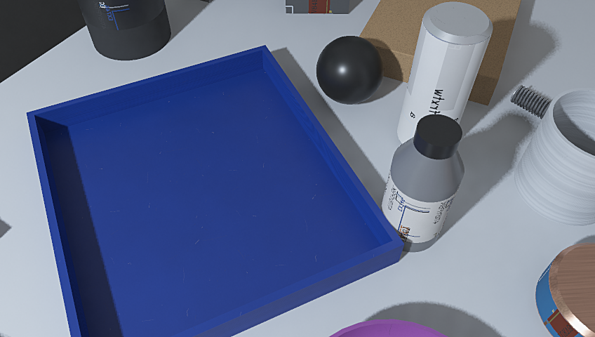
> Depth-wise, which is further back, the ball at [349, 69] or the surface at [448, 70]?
The ball at [349, 69]
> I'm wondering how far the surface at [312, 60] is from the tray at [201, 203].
Approximately 22.1 centimetres
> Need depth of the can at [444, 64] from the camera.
Approximately 39.3 centimetres
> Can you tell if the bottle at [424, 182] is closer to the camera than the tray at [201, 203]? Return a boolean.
True
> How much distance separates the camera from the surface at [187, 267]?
Approximately 40.0 centimetres
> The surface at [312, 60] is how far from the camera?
Approximately 56.6 centimetres
